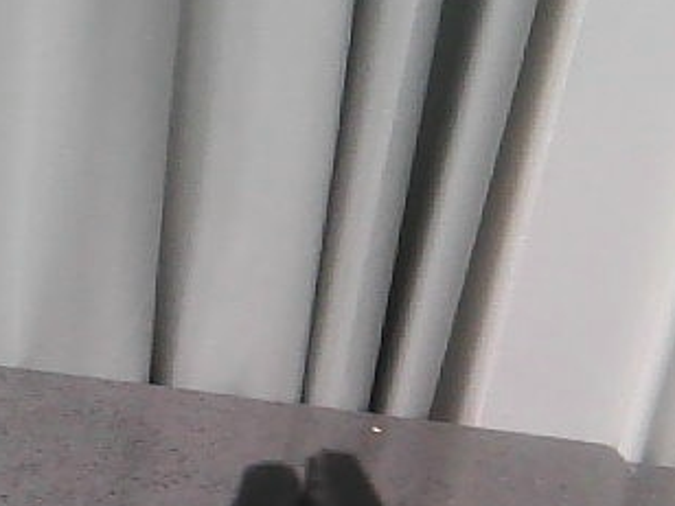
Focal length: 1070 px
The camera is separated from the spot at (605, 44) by seventy-four centimetres.
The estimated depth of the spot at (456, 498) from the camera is sixty-nine centimetres.
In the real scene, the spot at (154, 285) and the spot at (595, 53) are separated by thirty-four centimetres, point to point.
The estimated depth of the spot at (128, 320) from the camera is seventy-five centimetres.
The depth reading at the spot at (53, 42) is sixty-nine centimetres.
